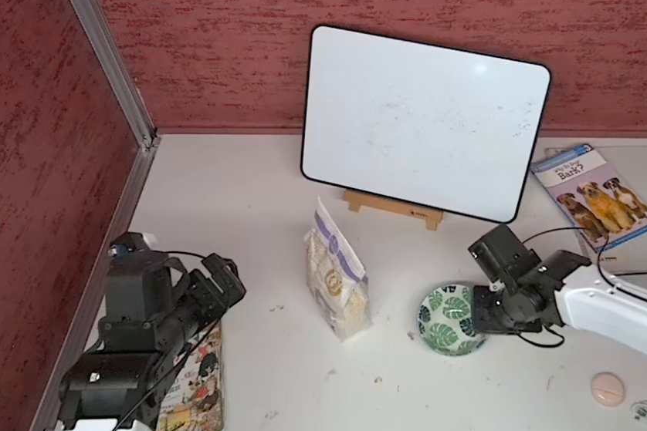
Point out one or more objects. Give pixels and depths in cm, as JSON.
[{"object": "pink round puff case", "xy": [609, 388], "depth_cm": 87.1}, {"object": "white board black frame", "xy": [455, 130], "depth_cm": 98.3}, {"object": "wooden easel stand", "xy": [431, 217], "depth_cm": 104.2}, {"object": "white coiled usb cable", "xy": [643, 409], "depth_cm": 84.9}]
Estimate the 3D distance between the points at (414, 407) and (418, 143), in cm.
44.0
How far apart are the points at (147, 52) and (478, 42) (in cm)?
65.3
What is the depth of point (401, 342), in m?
0.92
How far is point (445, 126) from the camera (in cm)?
98.1
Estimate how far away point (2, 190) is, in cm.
81.2
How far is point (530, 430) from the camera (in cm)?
84.3
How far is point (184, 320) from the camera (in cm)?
62.4
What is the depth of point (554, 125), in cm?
125.7
